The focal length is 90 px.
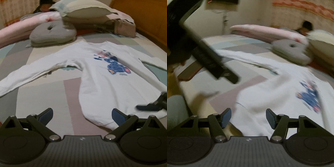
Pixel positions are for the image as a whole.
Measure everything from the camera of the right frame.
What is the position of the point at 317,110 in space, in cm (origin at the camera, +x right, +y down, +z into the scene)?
(22.3, 8.6, 25.0)

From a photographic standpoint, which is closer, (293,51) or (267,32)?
(293,51)

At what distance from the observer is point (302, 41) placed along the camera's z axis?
706 mm

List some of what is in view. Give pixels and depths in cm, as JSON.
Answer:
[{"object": "dark phone-like slab", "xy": [188, 73], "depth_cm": 33.9}]

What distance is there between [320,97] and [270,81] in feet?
0.72

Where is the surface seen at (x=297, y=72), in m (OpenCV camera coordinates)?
(0.241, -0.058, 0.444)

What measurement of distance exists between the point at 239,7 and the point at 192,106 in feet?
7.62

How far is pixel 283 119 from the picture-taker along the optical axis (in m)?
0.08

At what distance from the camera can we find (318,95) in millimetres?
313

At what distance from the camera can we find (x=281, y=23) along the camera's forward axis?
215.4 cm

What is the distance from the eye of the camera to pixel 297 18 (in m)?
1.79

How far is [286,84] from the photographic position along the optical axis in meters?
0.36

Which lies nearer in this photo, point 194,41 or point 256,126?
point 194,41

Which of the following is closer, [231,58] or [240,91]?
[240,91]

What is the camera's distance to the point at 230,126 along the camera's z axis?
198mm

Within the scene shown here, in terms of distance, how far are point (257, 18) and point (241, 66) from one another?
253.7 cm

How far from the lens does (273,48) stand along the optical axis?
2.227ft

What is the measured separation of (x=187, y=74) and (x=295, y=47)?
742 mm
